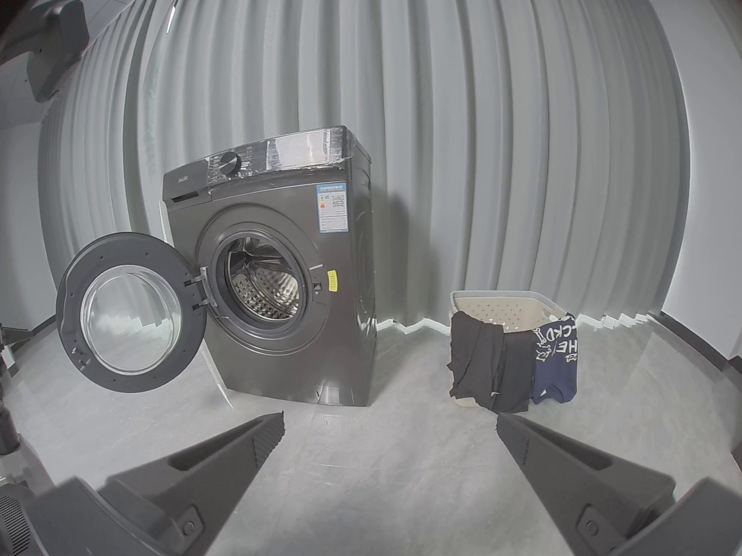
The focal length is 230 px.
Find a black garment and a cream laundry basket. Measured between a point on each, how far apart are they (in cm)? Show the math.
Black garment: at (474, 342), depth ≈ 59.4 cm
Cream laundry basket: at (522, 311), depth ≈ 83.4 cm
Offset across the image ≈ 31.0 cm
Depth offset = 83.4 - 59.4 = 24.0 cm
Total distance = √(offset across the image² + depth offset²) = √(31.0² + 24.0²) = 39.2 cm
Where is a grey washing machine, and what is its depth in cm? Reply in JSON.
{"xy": [268, 271], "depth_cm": 90.1}
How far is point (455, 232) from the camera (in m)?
1.036
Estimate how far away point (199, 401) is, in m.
0.744
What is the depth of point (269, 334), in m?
0.658
